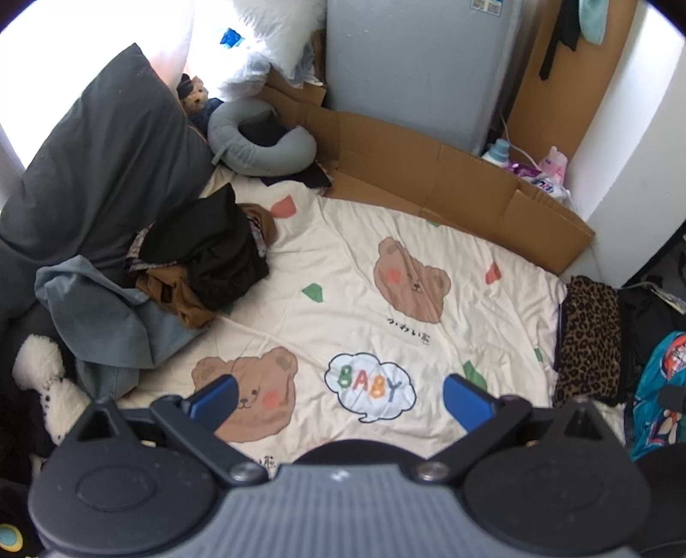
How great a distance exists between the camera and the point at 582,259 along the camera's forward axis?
66.0cm

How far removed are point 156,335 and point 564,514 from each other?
2.179ft

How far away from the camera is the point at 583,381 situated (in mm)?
554

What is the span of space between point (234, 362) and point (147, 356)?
0.180 metres

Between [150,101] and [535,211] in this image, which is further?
[535,211]

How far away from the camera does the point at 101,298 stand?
1.434ft

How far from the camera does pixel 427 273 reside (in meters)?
0.725

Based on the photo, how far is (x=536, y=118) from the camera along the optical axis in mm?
694

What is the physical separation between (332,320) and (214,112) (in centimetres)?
63.6

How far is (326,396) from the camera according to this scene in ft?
1.904

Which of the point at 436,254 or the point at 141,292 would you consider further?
the point at 436,254

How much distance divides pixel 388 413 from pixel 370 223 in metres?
0.464

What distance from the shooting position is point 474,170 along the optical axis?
675mm

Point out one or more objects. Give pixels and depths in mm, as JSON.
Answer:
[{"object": "folded leopard-print garment", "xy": [590, 339], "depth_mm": 569}, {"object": "dark grey pillow", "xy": [99, 172], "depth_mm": 479}, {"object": "grey panel", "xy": [412, 65], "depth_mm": 570}, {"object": "grey neck pillow", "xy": [256, 150], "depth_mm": 713}, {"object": "cream bear-print bedspread", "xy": [369, 309], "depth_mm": 674}]

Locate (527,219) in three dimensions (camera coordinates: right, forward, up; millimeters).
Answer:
(461, 659, 203)

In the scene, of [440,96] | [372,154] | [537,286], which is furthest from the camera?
[372,154]

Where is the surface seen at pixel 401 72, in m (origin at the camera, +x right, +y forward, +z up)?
(0.149, 0.598, 0.548)

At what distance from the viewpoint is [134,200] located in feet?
1.911
